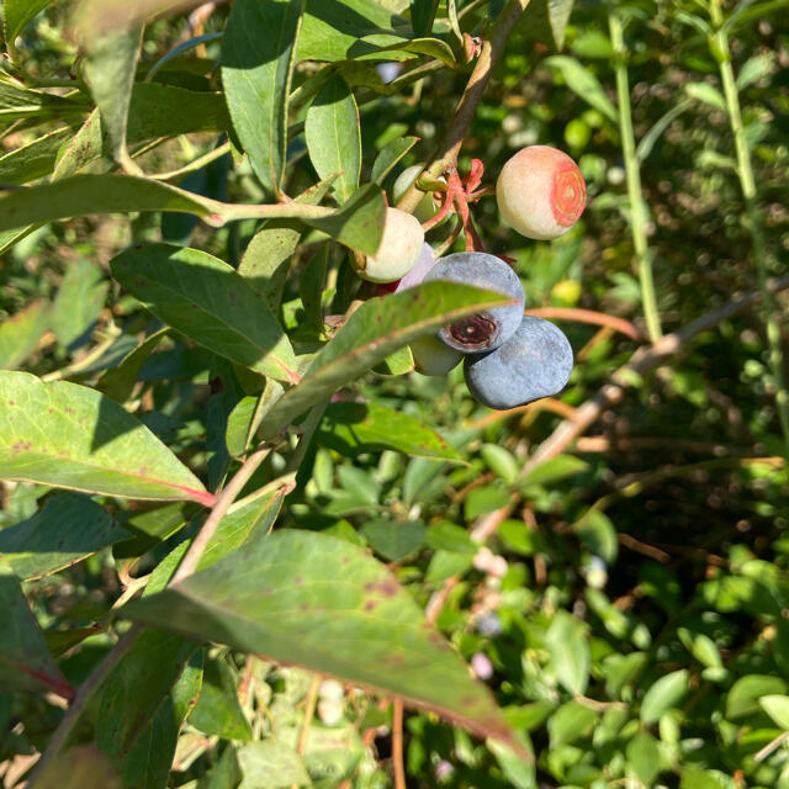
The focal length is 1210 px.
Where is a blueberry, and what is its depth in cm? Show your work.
Pixel: (488, 319)
Opposite edges: (471, 252), (488, 350)
Size in pixels = √((488 − 471)² + (350 − 252)²) = 99 px
True size ≈ 1.3 cm
Distance from the camera = focal length × true size / size in pixels = 1210 × 1.3 / 99 = 15.9 cm
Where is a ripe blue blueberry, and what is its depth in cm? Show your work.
Pixel: (522, 366)
Opposite edges: (471, 393), (568, 343)
Size in pixels = √((568 − 471)² + (393 − 343)²) = 109 px
True size ≈ 1.5 cm
Distance from the camera = focal length × true size / size in pixels = 1210 × 1.5 / 109 = 16.7 cm
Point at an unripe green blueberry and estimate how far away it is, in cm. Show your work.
Pixel: (540, 192)
Opposite edges: (531, 146), (550, 238)
Size in pixels = √((550 − 531)² + (238 − 146)²) = 94 px
True size ≈ 1.3 cm
Distance from the camera = focal length × true size / size in pixels = 1210 × 1.3 / 94 = 16.7 cm
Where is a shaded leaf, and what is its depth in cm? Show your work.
Pixel: (323, 621)
Opposite edges: (131, 603), (508, 732)
Size in pixels = √((508 − 131)² + (732 − 603)²) = 398 px
True size ≈ 3.9 cm
Distance from the camera = focal length × true size / size in pixels = 1210 × 3.9 / 398 = 11.9 cm
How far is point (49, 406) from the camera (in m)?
0.152
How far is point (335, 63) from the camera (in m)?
0.158
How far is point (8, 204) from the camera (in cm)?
11.9
